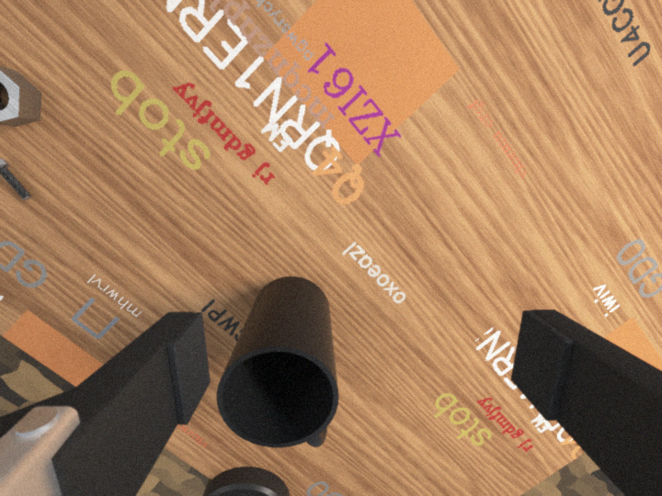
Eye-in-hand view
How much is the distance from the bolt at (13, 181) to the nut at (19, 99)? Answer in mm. The distance separating the bolt at (13, 181) and the nut at (19, 99) is roughly 60mm.
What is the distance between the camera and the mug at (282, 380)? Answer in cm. The mug at (282, 380) is at a depth of 22.5cm.
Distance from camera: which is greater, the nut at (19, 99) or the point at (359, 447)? Measured from the camera, the farther of the nut at (19, 99) and the point at (359, 447) is the point at (359, 447).
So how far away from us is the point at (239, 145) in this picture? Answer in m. The point at (239, 145) is at a depth of 0.228m.
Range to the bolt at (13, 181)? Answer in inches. The bolt at (13, 181) is at a depth of 8.7in.
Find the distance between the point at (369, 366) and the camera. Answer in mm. The estimated depth of the point at (369, 366) from the camera is 285mm.
